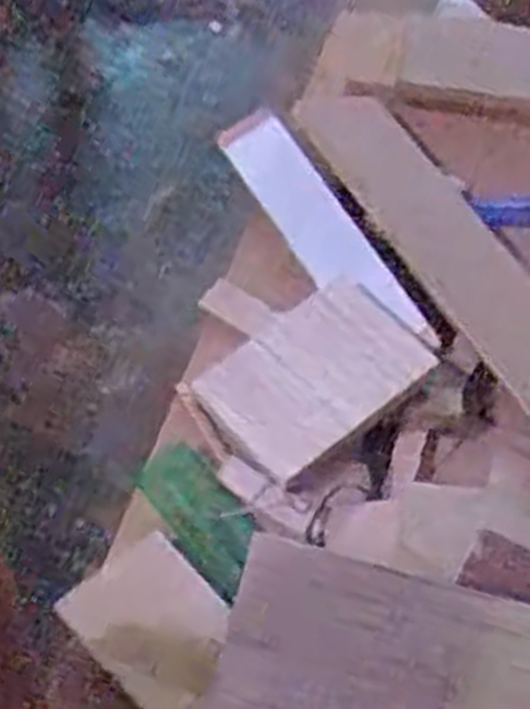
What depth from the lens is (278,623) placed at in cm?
57.8

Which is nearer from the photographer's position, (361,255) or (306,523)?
(306,523)

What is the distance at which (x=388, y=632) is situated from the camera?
575 mm

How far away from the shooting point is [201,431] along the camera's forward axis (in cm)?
70.1

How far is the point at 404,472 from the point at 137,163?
0.35 metres

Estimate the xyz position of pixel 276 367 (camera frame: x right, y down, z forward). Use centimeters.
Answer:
(0.8, 1.0, 72.3)

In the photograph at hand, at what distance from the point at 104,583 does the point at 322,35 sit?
566 mm

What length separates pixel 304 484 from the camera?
672mm

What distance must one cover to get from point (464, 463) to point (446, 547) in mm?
68

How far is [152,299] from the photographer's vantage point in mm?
773

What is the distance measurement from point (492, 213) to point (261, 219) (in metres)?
0.18

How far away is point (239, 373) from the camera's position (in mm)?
724

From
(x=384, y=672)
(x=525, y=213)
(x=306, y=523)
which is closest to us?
(x=384, y=672)

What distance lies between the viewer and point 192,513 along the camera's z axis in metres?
0.66

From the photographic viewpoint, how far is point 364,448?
680 mm

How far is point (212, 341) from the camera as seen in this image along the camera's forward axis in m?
0.74

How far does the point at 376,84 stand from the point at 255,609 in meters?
0.51

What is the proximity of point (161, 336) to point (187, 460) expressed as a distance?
0.360ft

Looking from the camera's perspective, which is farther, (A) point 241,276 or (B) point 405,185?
(B) point 405,185

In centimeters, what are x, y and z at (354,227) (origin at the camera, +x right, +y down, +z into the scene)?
(6.7, -9.4, 79.1)

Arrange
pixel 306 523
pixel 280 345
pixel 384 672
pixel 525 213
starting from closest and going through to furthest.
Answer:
1. pixel 384 672
2. pixel 306 523
3. pixel 280 345
4. pixel 525 213

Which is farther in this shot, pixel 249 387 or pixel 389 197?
pixel 389 197

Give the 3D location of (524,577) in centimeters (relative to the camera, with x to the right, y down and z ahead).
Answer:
(15.9, 13.7, 62.5)
